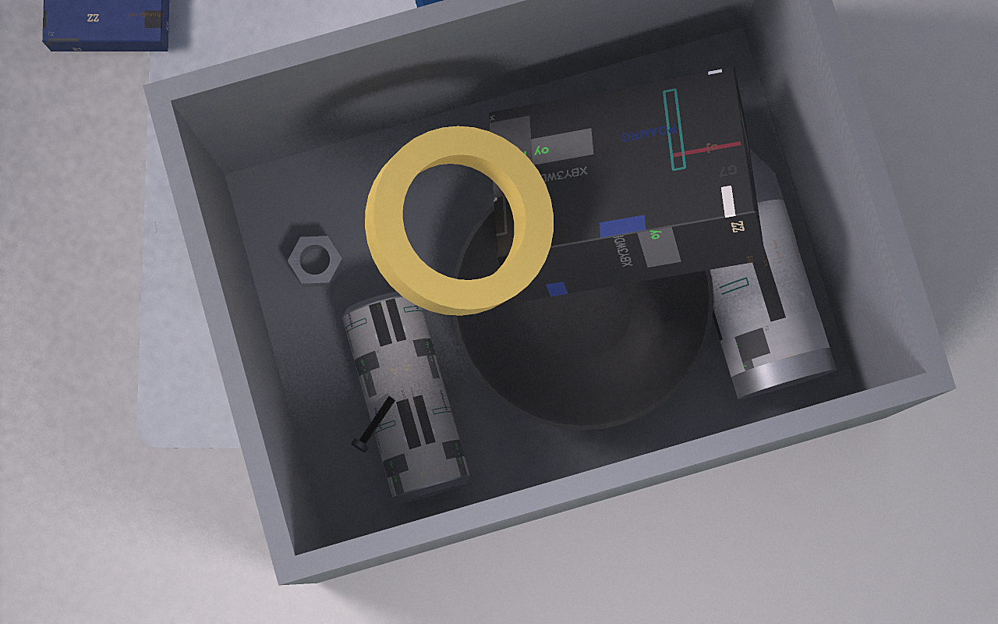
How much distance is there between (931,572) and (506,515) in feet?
1.19

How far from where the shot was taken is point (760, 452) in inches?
51.32

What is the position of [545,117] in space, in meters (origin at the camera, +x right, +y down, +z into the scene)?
(0.030, -0.124, 1.273)

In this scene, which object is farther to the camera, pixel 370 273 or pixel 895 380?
pixel 370 273

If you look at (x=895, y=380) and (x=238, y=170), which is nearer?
(x=895, y=380)

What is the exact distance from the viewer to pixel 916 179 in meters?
1.37

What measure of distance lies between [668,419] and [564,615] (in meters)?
0.15

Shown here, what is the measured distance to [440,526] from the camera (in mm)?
1125

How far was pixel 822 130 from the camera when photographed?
1226 millimetres

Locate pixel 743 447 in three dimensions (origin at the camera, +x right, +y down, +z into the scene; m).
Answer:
(0.139, 0.077, 1.129)

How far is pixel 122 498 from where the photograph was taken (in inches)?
53.09

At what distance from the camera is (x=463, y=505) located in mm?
1342

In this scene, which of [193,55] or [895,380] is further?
[193,55]

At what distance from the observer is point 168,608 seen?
1.34 meters

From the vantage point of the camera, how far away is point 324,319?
1.36 metres

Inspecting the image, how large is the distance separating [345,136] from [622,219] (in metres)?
0.24

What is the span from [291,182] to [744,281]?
320 mm
